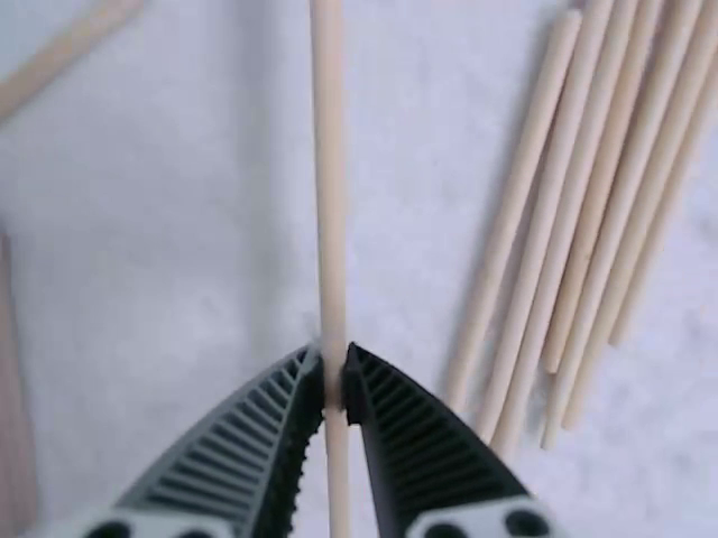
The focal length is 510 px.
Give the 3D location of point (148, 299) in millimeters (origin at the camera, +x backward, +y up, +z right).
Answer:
(-147, -10, -58)

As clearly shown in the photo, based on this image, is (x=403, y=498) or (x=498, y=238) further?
(x=498, y=238)

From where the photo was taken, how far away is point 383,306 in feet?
0.488

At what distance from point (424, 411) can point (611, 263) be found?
0.073 metres

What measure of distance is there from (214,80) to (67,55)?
0.033m

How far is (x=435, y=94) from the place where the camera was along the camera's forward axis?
0.120 m

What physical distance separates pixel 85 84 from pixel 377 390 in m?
0.098

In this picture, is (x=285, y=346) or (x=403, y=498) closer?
(x=403, y=498)

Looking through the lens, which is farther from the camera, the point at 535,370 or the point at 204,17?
the point at 535,370

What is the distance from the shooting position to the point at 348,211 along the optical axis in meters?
0.134

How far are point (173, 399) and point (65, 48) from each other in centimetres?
10.5

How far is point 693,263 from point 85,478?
0.681 feet

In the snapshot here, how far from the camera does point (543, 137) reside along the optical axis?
4.90 inches

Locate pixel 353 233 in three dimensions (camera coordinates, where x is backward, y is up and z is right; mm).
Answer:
(-138, 8, 1)

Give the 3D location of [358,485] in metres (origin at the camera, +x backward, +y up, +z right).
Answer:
(-0.176, -0.076, 0.003)

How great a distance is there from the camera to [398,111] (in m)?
0.122

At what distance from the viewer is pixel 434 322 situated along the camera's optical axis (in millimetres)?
151

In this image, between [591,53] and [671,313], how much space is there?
0.261ft

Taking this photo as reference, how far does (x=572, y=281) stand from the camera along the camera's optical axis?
0.142 meters

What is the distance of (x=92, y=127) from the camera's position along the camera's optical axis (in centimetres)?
12.4

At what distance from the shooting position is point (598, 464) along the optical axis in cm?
17.7
